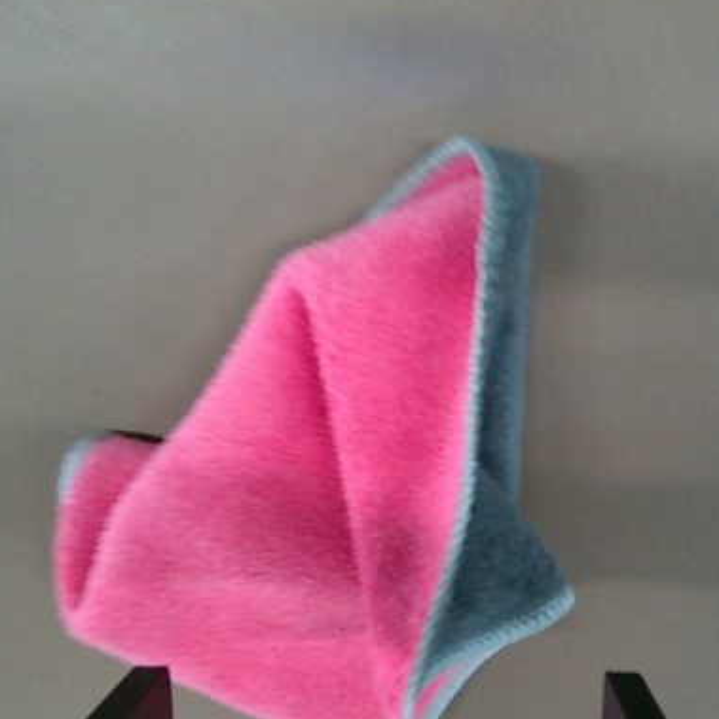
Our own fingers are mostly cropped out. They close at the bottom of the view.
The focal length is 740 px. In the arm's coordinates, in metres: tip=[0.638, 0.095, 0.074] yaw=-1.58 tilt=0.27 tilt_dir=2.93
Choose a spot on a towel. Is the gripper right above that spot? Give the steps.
Towel: at (321, 553)
Spot straight below the gripper: (404, 621)
Error right in the picture ≈ -0.027 m
Error up in the picture ≈ 0.001 m
Picture right, in the arm's axes = (cos(yaw), sin(yaw)) = (cos(-1.58), sin(-1.58)) = (-0.009, -1.000)
Picture up, in the arm's axes = (-sin(yaw), cos(yaw)) = (1.000, -0.009)
Move = error right × picture right + error up × picture up = -0.027 × (-0.009, -1.000) + 0.001 × (1.000, -0.009) = (0.001, 0.027) m
Goal = tip + move = (0.638, 0.095) + (0.001, 0.027) = (0.639, 0.122) m
Length of the move = √(0.001² + 0.027²) = 0.027 m
Lined up (within 0.02 m)? 0.027 ≥ 0.02, so no
